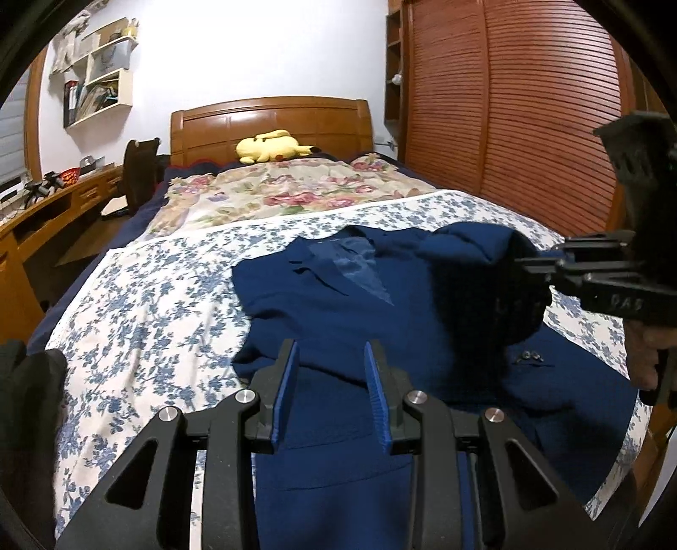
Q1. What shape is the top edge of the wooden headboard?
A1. The top edge of the headboard is gently curved, like a shallow arch.

Q2. Tell me the distance between the camera and the floral quilt at (275, 191). Measure in feet. Return JSON.
A2. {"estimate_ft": 3.4}

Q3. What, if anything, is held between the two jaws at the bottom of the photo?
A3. Nothing is held between them, as the two jaws are open and apart.

Q4. camera to pixel (358, 127) distance pls
Measure in feet. Return JSON.
A4. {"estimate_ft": 5.4}

Q5. Which of the navy blue suit jacket at (339, 322) and the wooden headboard at (271, 123) is at the front, depth-wise? Return JSON.
A5. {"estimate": "navy blue suit jacket"}

Q6. Which one's further back, the flowered bedsheet at (148, 305) or the yellow plush toy at (271, 146)? Return JSON.
A6. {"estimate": "yellow plush toy"}

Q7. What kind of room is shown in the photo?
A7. A bedroom

